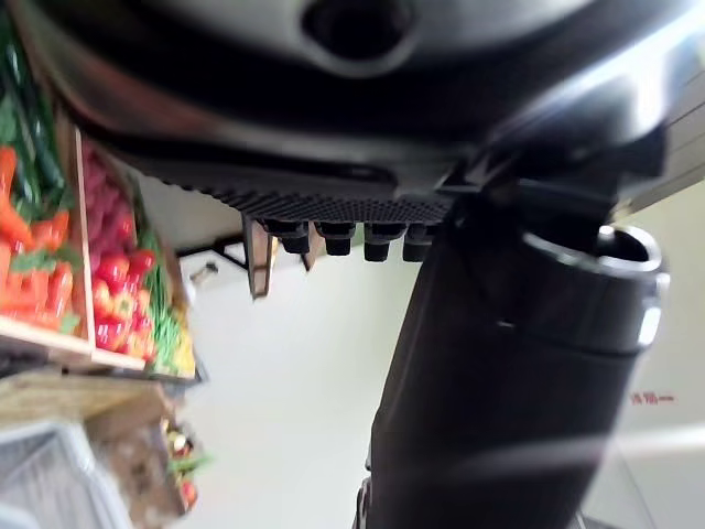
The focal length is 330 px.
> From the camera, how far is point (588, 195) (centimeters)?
Roughly 4.9 centimeters from the viewpoint.
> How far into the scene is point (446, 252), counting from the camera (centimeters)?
About 6.1 centimeters from the camera.
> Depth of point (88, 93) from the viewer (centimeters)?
That's 4.2 centimeters.
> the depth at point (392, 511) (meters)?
The camera is 0.079 meters from point (392, 511).
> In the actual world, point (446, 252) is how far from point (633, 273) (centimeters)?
Looks like 2.7 centimeters.
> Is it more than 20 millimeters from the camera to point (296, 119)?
yep
